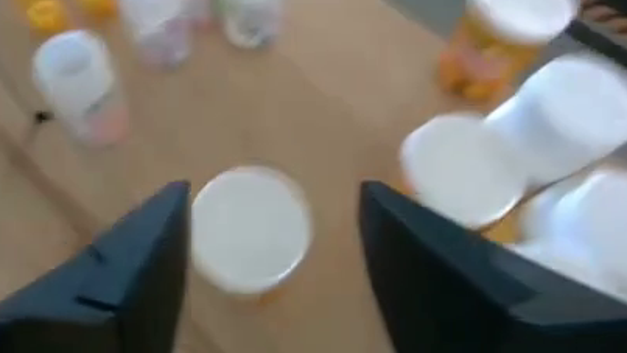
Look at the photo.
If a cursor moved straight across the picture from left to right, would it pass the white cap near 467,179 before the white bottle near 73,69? no
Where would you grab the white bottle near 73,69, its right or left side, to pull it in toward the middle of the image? right
